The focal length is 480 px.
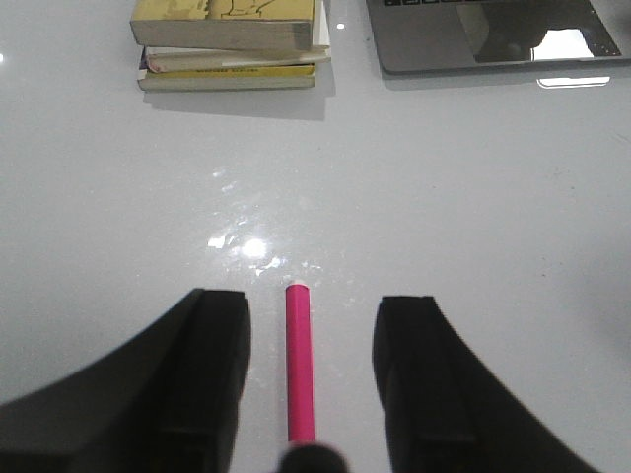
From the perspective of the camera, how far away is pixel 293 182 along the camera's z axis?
378 mm

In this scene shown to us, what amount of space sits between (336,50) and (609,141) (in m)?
0.249

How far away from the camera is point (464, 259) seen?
13.49 inches

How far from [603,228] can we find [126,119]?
1.268 ft

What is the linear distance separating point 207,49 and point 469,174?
0.781ft

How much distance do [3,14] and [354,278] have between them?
448 millimetres

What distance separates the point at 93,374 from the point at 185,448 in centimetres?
1.9

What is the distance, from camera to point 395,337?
97mm

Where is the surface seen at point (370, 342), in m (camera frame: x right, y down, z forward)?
(0.035, 0.082, 0.311)

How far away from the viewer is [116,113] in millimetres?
416

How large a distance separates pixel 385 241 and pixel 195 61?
0.223 metres

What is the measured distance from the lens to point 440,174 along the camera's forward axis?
1.255 ft

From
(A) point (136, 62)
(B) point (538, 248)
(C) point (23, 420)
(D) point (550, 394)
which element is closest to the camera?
(C) point (23, 420)

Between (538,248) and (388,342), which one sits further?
(538,248)

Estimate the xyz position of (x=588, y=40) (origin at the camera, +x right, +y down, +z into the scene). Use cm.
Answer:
(25.4, -16.2, 45.5)

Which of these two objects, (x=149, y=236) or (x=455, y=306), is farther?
(x=149, y=236)

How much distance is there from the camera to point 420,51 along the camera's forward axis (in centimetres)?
44.7

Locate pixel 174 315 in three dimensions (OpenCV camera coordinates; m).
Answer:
(-0.029, 0.021, 0.100)

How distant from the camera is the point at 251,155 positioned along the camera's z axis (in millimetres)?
393

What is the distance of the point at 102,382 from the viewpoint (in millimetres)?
75

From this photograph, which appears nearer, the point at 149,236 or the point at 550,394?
the point at 550,394

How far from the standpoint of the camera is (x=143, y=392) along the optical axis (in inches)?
2.89

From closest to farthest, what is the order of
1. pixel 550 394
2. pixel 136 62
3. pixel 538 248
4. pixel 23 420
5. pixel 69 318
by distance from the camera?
pixel 23 420
pixel 550 394
pixel 69 318
pixel 538 248
pixel 136 62
